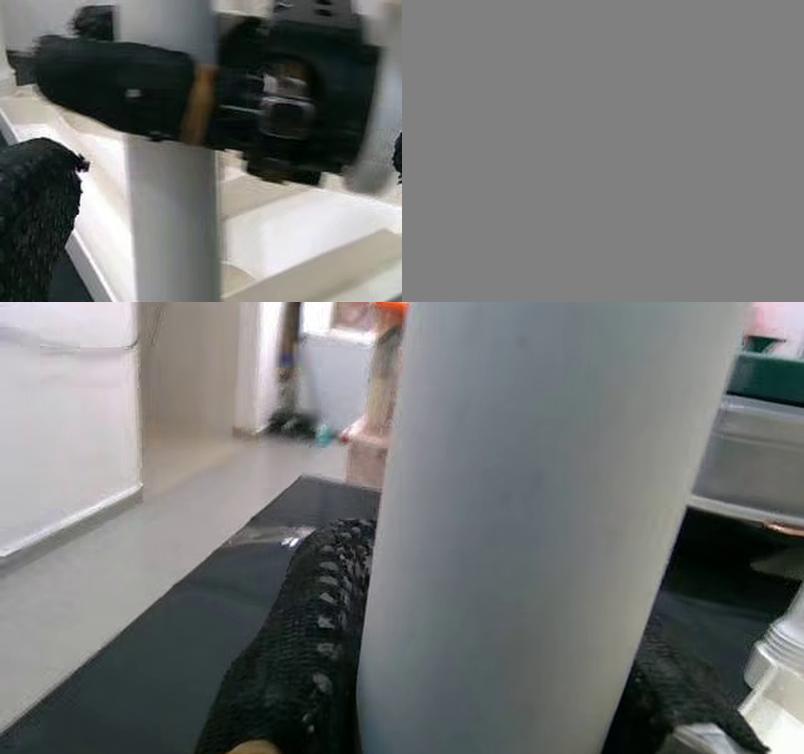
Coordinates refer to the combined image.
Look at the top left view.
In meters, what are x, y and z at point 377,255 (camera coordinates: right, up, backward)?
(0.103, -0.061, -0.323)

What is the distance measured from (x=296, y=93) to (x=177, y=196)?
0.184ft

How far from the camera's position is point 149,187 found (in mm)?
190

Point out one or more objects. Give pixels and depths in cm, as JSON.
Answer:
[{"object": "leg", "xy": [165, 227], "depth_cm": 19.8}]

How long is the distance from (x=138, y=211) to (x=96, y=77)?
6.2cm

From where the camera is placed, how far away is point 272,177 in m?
0.19

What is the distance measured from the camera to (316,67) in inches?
6.42

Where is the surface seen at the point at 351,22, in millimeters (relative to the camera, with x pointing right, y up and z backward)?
(47, 40, -166)

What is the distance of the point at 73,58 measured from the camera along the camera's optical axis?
6.08 inches

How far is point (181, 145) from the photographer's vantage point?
0.18 m

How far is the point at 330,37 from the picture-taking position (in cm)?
16.2

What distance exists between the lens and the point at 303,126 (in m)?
0.16

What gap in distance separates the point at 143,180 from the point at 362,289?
176mm

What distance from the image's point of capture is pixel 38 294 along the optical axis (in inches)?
3.32
